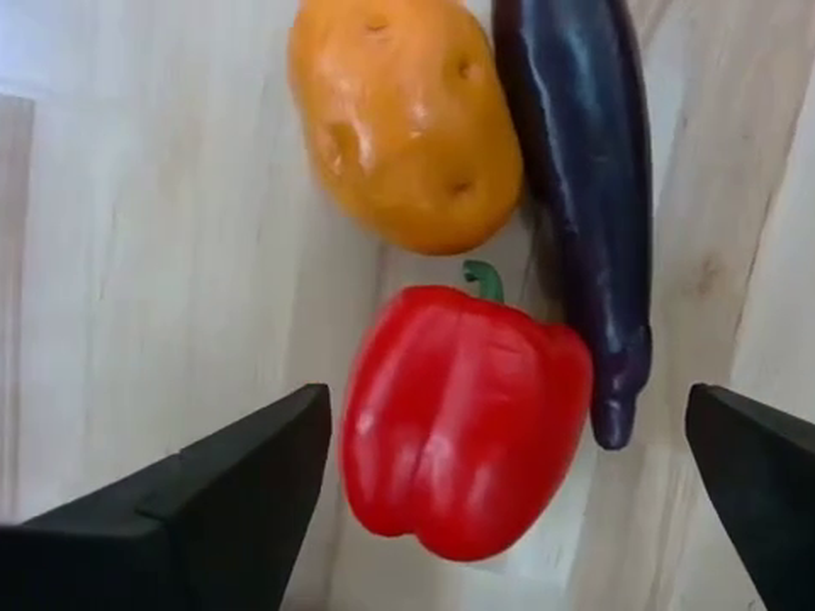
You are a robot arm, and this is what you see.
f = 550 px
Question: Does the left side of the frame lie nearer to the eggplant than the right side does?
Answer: no

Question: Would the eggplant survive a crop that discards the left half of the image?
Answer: yes

